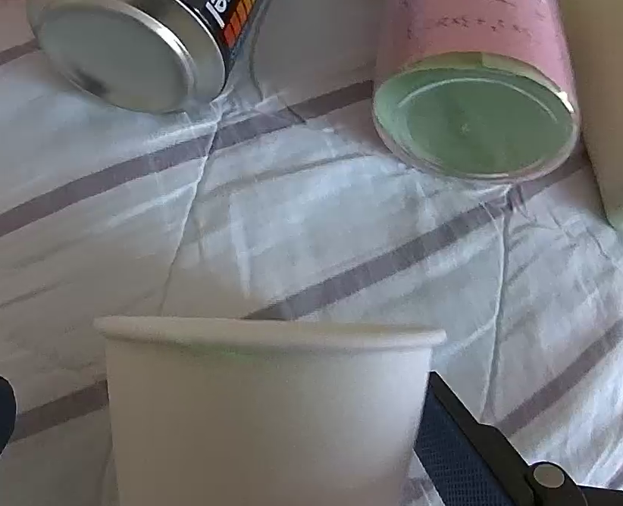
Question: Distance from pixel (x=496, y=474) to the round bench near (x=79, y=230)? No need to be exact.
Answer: 0.13 m.

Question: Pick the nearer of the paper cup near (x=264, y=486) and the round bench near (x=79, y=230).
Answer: The paper cup.

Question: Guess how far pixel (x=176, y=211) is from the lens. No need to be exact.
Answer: 0.14 m.

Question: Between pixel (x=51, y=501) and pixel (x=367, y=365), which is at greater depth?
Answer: Pixel (x=51, y=501).

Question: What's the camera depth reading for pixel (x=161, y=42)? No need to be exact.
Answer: 0.10 m.

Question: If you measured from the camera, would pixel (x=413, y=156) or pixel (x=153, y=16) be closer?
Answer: Pixel (x=153, y=16).

